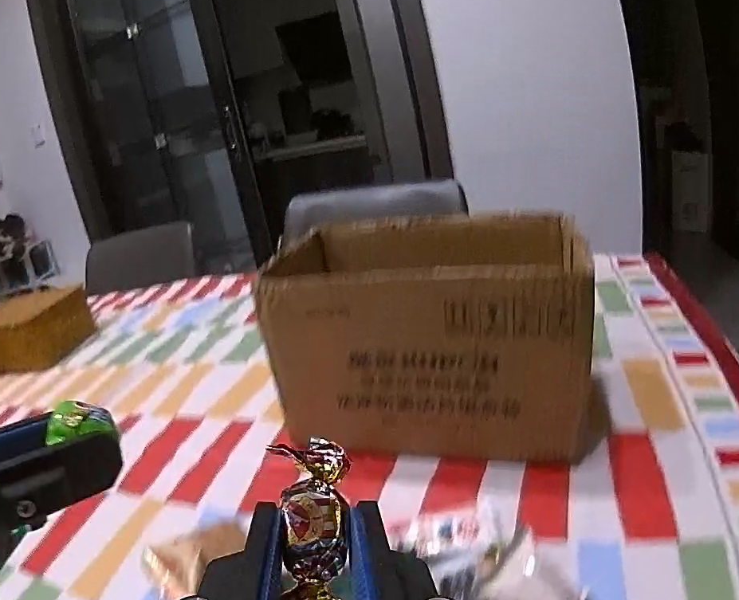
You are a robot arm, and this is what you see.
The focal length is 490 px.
Check whether the distance from the camera to point <549, 591> exceeds 0.5 ft. Answer yes or no.

Yes

How far off is point <310, 154> from whoever took this picture in feet?

11.4

I'm trying to tell which is farther from the camera, point <143, 232> or point <62, 232>.

point <62, 232>

